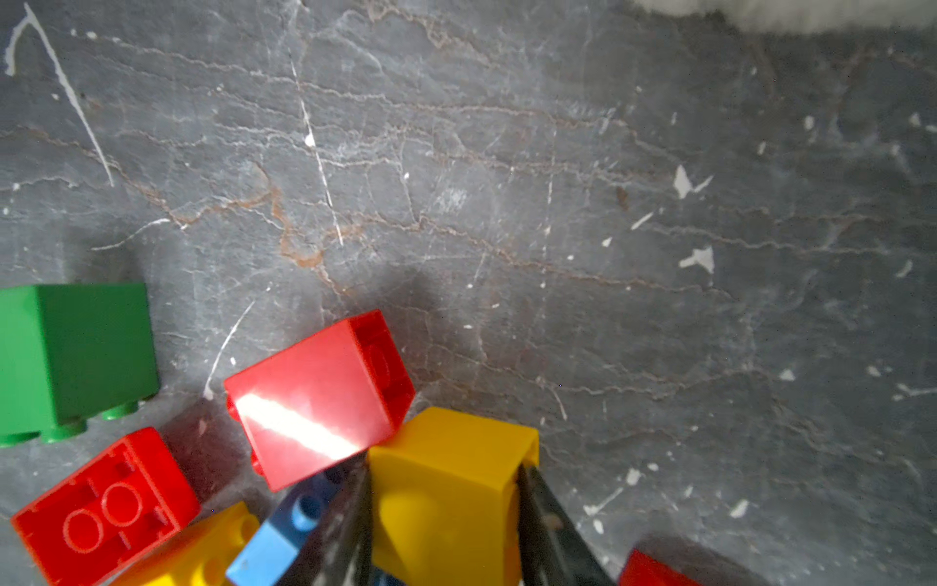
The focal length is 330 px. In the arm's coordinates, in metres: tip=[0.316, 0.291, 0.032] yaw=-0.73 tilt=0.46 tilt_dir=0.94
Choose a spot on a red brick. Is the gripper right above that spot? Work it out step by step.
Red brick: at (314, 401)
Going straight down, the gripper lands at: (453, 480)
Offset right in the image ~ -0.037 m
Offset up in the image ~ 0.025 m
Image right, in the arm's axes = (cos(yaw), sin(yaw)) = (cos(-0.73), sin(-0.73)) = (0.745, -0.667)
Image up, in the arm's axes = (-sin(yaw), cos(yaw)) = (0.667, 0.745)
Move = offset right * image right + offset up * image up = -0.037 * (0.745, -0.667) + 0.025 * (0.667, 0.745) = (-0.011, 0.043) m
Goal = tip + move = (0.316, 0.291) + (-0.011, 0.043) = (0.305, 0.334) m
Length of the move = sqrt((-0.011)**2 + 0.043**2) = 0.044 m
Lined up (within 0.02 m)? 0.044 >= 0.02, so no
